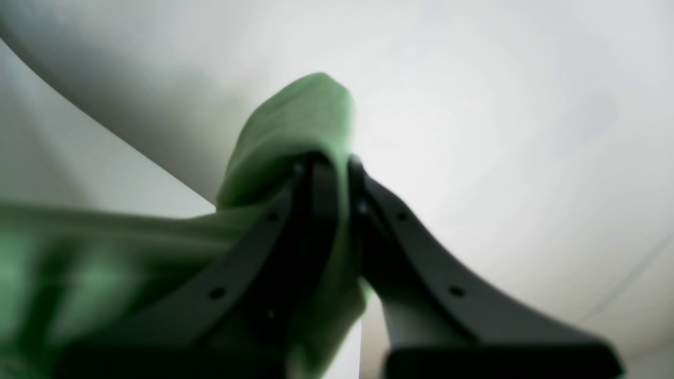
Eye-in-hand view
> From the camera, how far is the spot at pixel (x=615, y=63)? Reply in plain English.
390 mm or so.
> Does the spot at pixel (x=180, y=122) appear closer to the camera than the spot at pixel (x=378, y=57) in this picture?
No.
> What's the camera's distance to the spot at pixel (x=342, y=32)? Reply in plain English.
Somewhere near 411 mm.
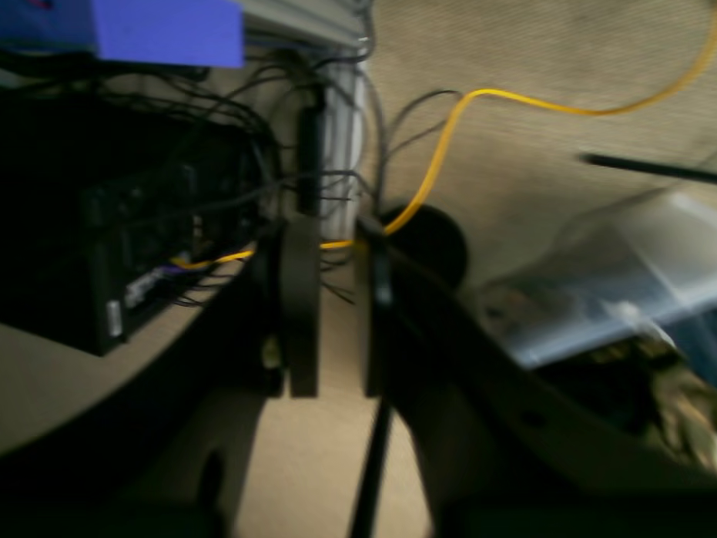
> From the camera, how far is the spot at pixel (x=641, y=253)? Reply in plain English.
692 mm or so.
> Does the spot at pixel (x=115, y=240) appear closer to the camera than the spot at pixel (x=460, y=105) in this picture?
Yes.
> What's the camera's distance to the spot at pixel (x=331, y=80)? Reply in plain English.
Somewhere near 750 mm.
